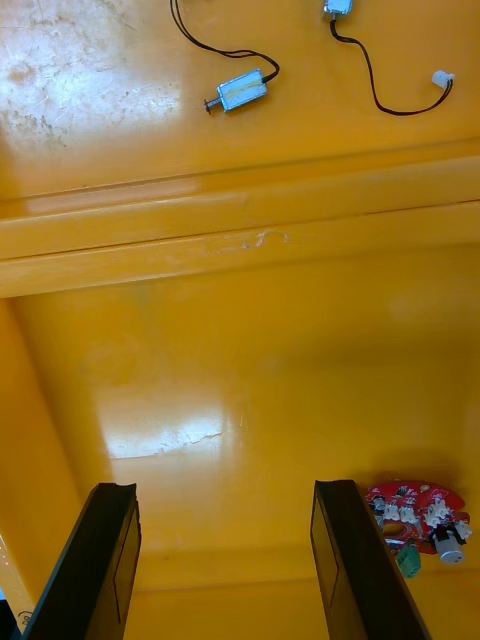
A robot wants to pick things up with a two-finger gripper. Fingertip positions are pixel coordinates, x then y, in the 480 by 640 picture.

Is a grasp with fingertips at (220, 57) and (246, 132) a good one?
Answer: Yes

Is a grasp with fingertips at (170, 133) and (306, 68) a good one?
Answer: Yes

